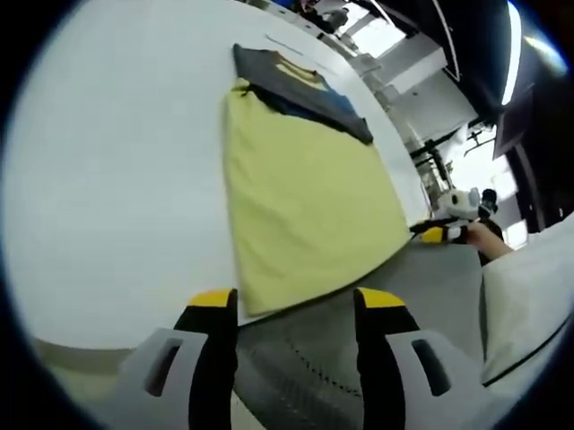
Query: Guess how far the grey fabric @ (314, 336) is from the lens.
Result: 6.0 in
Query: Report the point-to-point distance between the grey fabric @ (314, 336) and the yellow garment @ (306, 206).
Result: 5.1 in
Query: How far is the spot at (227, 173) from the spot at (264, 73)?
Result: 8.0 in
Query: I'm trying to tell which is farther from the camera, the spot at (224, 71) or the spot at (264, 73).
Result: The spot at (264, 73)
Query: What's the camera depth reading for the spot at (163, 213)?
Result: 4.3 in
